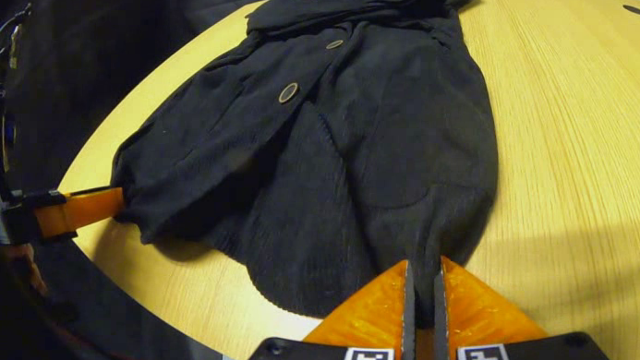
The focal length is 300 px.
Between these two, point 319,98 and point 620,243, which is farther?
point 319,98

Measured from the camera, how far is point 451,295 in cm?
10.6

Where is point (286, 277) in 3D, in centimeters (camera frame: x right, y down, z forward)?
(-2.1, 5.9, 15.9)

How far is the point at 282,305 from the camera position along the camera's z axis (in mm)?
154

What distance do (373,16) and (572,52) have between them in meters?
0.238

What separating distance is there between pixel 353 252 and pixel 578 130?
0.179 metres

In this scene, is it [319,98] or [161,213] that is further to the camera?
[319,98]

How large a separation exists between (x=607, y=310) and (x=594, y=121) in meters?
0.158

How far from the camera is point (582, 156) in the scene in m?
0.139

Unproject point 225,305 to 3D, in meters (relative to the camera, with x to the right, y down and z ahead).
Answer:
(-0.065, 0.086, 0.168)

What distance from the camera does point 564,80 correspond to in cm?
18.4

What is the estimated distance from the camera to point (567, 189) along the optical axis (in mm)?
132

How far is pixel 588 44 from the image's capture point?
0.206 metres

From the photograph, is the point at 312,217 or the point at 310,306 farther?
the point at 312,217

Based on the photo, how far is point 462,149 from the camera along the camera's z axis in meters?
0.171

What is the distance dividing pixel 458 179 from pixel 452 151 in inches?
0.92

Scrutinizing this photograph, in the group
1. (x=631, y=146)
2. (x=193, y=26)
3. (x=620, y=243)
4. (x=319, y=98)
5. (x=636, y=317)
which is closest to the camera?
(x=636, y=317)

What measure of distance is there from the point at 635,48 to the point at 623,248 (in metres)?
0.319

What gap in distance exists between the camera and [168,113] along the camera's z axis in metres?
0.326

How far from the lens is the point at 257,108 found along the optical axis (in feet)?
0.853

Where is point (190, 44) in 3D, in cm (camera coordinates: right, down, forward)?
(-30.0, -30.6, 54.6)

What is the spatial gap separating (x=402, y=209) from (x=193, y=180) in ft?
0.496

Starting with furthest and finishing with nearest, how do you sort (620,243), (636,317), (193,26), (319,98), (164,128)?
(193,26), (164,128), (319,98), (620,243), (636,317)
